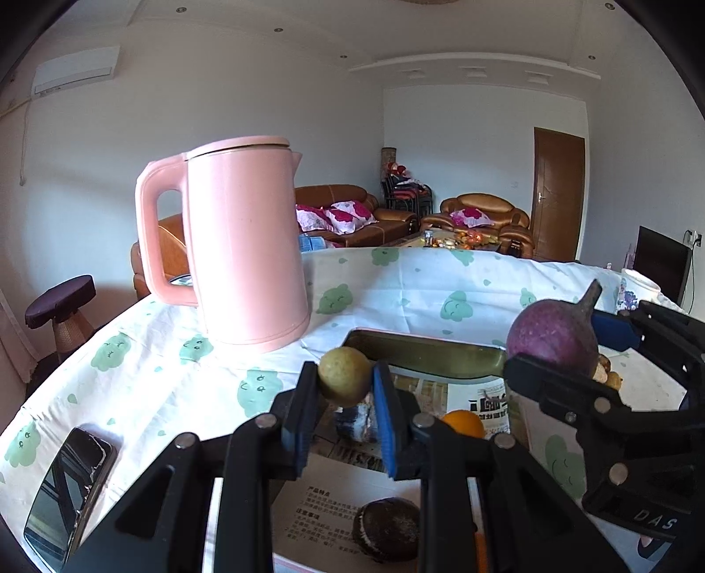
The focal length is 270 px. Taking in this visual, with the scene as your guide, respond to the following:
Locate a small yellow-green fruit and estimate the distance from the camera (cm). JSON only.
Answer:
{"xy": [344, 376], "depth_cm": 10.6}

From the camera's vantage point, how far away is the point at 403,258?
0.418 meters

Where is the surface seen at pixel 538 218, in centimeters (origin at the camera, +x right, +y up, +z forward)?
(298.3, 127.6, 323.2)

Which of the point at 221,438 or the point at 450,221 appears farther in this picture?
the point at 450,221

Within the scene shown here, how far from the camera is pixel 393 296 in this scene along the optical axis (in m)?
0.385

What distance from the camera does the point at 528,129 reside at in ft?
9.046

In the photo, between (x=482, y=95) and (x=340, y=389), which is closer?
(x=340, y=389)

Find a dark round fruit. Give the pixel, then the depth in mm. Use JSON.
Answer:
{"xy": [388, 525], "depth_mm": 100}

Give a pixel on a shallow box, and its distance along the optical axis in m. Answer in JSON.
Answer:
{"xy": [423, 348], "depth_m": 0.235}

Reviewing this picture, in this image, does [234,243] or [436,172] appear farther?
[436,172]

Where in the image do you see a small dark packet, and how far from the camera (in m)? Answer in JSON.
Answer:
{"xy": [353, 421], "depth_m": 0.166}

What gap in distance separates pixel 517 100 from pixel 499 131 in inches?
27.01

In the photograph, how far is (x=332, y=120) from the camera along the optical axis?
3.089 meters

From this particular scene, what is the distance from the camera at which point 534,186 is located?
3.083 meters

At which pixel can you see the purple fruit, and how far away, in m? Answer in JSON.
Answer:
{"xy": [553, 340], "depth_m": 0.084}

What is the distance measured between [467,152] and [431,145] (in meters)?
0.614

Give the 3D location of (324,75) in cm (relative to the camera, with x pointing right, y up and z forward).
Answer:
(-27.6, 306.4, 268.6)

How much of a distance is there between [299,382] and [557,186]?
460.6cm

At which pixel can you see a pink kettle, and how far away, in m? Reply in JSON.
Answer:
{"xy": [245, 247], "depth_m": 0.247}

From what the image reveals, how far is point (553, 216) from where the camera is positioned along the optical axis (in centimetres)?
306.9

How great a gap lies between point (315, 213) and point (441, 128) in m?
2.922

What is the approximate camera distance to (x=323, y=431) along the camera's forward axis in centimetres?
19.0

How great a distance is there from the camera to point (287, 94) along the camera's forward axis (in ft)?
7.862
